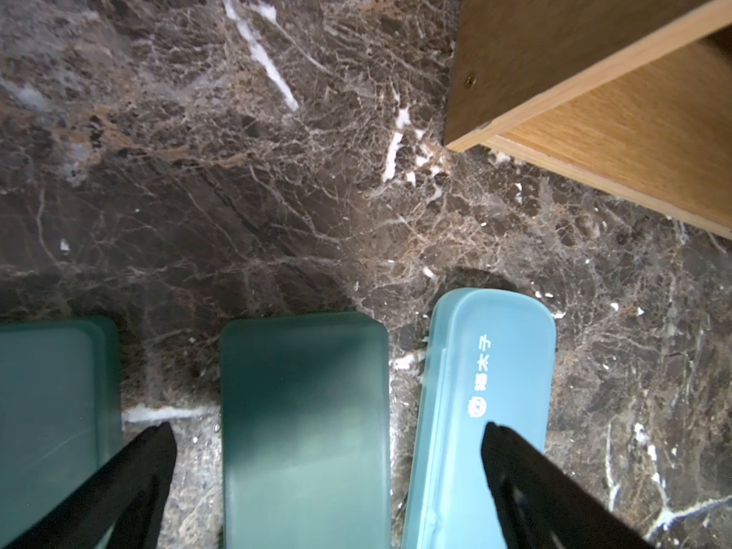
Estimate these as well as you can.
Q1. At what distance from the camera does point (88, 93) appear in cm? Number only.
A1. 11

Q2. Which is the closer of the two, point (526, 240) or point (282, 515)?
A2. point (282, 515)

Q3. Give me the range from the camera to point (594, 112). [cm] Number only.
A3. 19

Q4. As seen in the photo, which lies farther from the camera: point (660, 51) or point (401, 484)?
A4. point (401, 484)

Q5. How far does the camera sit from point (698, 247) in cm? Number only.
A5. 28

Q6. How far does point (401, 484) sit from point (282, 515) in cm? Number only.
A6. 7

